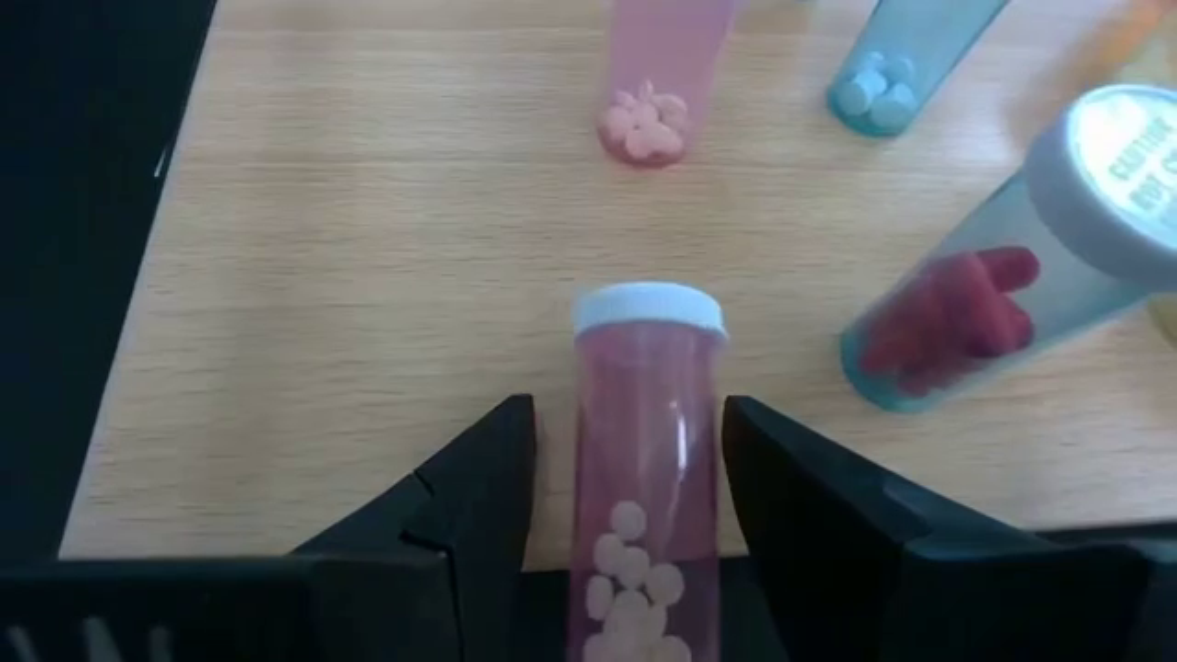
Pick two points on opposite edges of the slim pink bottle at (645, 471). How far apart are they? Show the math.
True size: about 2.2 cm
Edge pixels: (576, 471), (715, 473)
Apparent size = sqrt((715 - 576)^2 + (473 - 471)^2) = 139 px
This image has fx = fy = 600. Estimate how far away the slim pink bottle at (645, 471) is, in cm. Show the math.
Distance from the camera = focal length * true size / apparent size = 600 * 2.2 / 139 = 9.5 cm
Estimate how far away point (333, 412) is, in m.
0.107
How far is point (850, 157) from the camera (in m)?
0.143
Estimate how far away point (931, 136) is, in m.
0.148
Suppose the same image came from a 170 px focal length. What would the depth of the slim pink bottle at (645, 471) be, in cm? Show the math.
Distance from the camera = focal length * true size / apparent size = 170 * 2.2 / 139 = 2.7 cm
